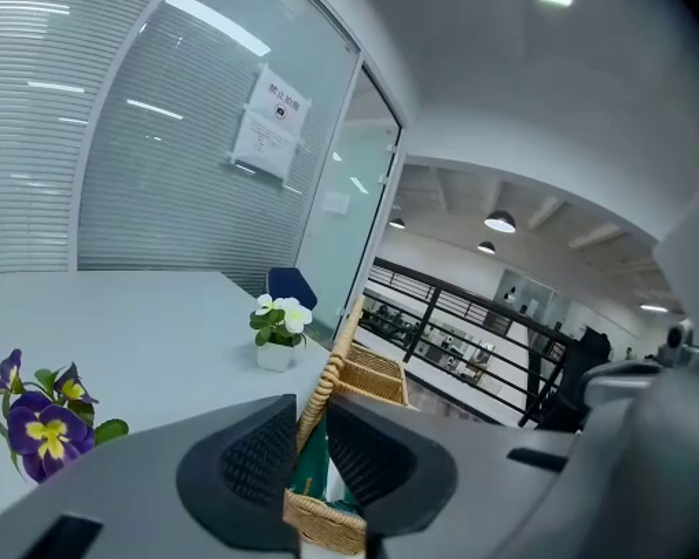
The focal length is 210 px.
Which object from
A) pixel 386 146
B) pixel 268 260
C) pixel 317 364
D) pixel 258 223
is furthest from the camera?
pixel 386 146

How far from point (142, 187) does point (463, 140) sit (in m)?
2.570

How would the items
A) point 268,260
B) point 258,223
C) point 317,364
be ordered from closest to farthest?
1. point 317,364
2. point 258,223
3. point 268,260

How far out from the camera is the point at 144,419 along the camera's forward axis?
152 millimetres

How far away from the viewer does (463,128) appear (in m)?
1.842

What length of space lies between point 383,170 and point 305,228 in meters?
1.239

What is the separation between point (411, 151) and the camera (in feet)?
6.884

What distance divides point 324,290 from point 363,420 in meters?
2.258

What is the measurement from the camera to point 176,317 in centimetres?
38.5

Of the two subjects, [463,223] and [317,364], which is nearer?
[317,364]

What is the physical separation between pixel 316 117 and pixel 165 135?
813mm

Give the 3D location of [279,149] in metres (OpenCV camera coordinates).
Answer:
(-0.319, -0.648, 0.894)

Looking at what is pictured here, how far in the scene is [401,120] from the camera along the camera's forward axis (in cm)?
184.7

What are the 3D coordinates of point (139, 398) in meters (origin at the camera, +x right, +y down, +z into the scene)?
(-0.288, 0.167, 0.171)

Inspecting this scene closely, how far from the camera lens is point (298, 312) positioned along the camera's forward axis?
1.149 feet

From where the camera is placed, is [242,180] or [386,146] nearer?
[242,180]

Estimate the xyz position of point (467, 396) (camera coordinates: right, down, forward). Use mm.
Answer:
(1233, 1139, 1828)

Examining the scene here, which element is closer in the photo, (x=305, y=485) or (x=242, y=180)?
(x=305, y=485)

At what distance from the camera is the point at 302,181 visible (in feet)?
3.650

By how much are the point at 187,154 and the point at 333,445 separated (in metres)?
0.938

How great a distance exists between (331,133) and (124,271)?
1.302 meters

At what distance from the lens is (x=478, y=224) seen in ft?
15.144

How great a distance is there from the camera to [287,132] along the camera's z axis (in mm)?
894
